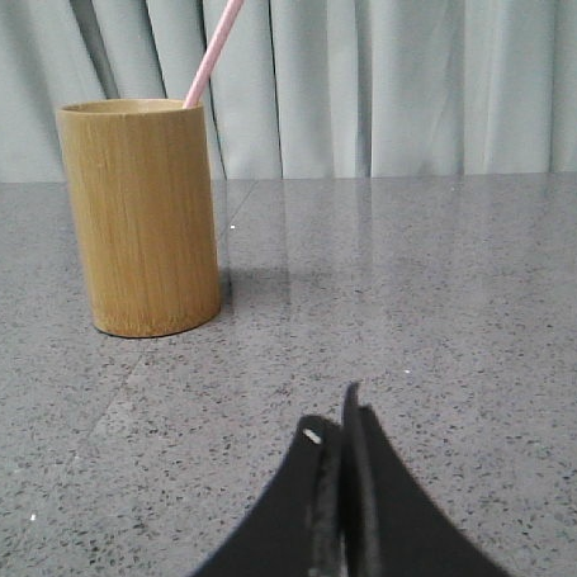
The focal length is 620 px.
Determine the left-right offset of the bamboo holder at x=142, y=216 from the fingertips. Report lengths in centimeters. No need to be exact. Answer in JSON. Count left as positive. -> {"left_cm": 11}
Looking at the gripper, is the chopstick off to its left or its right? Answer in JSON. -> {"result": "left"}
if the hand moves 10cm straight ahead, does it still fall short of the chopstick
Answer in JSON. -> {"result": true}
What's the approach-axis offset to the bamboo holder from the fingertips? Report lengths in centimeters. No need to be exact. Answer in JSON. -> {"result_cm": 24}
How much do I need to move up or down, in my own frame, to center the gripper on the chopstick? Report lengths in centimeters. No need to be exact. Answer in JSON. Positive means up. -> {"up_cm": 7}
